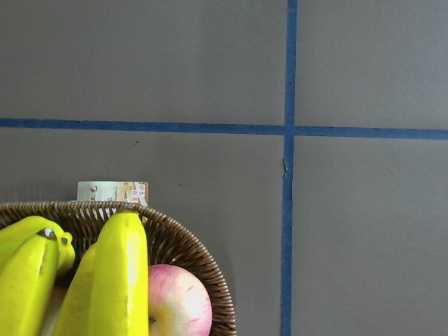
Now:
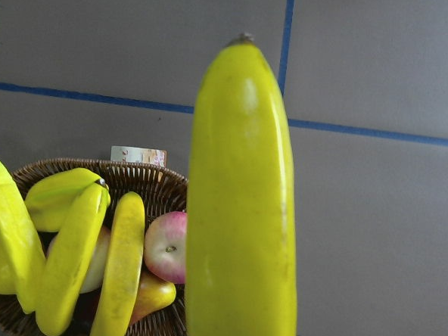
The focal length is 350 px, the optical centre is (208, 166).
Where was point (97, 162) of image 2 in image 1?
[52, 205]
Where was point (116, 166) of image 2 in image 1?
[78, 207]
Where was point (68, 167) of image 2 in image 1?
[20, 215]
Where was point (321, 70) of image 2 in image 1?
[341, 58]
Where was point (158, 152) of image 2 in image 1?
[137, 185]
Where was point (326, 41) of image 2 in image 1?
[344, 21]
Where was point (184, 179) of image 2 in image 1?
[166, 218]
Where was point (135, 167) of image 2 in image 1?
[102, 208]
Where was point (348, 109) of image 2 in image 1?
[385, 106]
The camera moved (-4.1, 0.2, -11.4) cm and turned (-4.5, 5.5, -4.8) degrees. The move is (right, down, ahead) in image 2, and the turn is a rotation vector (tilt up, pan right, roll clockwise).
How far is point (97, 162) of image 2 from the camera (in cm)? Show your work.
Match in image 1: (52, 205)
Lens distortion: small
Without the rotation = (52, 205) rotated by (4.5, -5.5, 4.8) degrees = (9, 163)
Disparity in x = 9 - 97 = -88 px
Pixels from centre = 9 - 208 = -199 px
Depth = (focal length · move right - pixels from centre · move ahead) / disparity = (350 · (-4.1) - (-199) · (-11.4)) / (-88) = (-1435 - 2268.6) / (-88) = -3703.6 / (-88) = 42.1 cm
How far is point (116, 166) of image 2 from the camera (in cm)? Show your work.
Match in image 1: (78, 207)
Lens distortion: small
Without the rotation = (78, 207) rotated by (4.5, -5.5, 4.8) degrees = (37, 168)
Disparity in x = 37 - 116 = -79 px
Pixels from centre = 37 - 208 = -171 px
Depth = (focal length · move right - pixels from centre · move ahead) / disparity = (350 · (-4.1) - (-171) · (-11.4)) / (-79) = (-1435 - 1949.4) / (-79) = -3384.4 / (-79) = 42.8 cm
